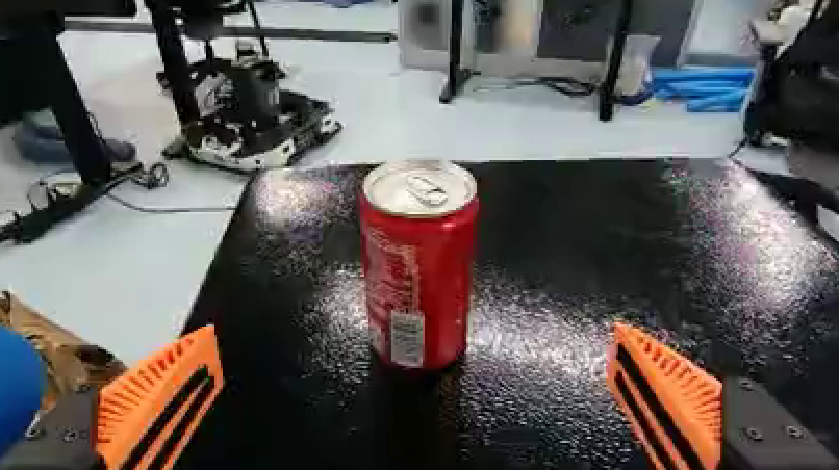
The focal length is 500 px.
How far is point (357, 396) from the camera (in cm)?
25.9
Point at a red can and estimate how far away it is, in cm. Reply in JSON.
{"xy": [419, 204], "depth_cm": 22.7}
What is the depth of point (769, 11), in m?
2.680
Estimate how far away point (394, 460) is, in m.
0.230
